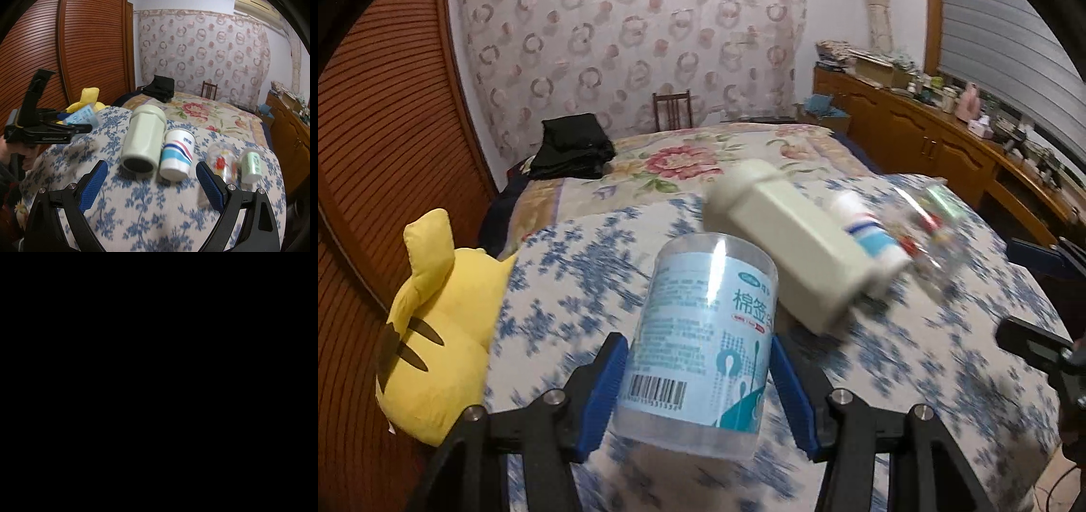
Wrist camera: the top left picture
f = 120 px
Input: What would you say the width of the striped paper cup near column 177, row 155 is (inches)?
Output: Roughly 2.3 inches
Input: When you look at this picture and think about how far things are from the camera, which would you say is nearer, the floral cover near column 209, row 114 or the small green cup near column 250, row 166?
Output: The small green cup
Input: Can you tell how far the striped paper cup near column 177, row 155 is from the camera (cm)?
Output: Roughly 19.5 centimeters
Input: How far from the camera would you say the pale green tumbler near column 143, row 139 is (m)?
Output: Roughly 0.204 meters
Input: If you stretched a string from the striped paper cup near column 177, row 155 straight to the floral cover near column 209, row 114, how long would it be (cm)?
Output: Roughly 90.5 centimeters
